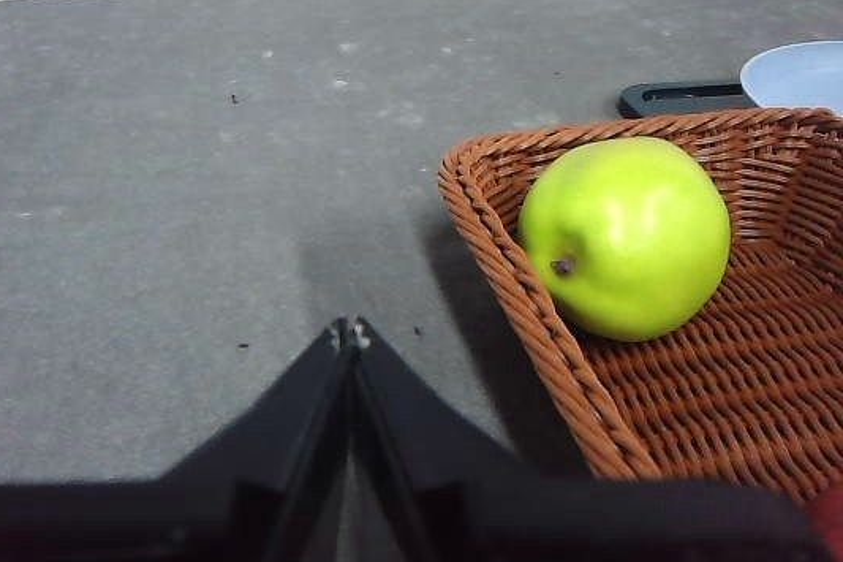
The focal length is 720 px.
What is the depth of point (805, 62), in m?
0.468
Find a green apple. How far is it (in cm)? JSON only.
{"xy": [623, 219], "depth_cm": 24.1}
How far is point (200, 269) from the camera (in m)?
0.341
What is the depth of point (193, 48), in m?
0.576
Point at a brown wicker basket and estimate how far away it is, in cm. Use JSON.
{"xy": [733, 398], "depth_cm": 25.3}
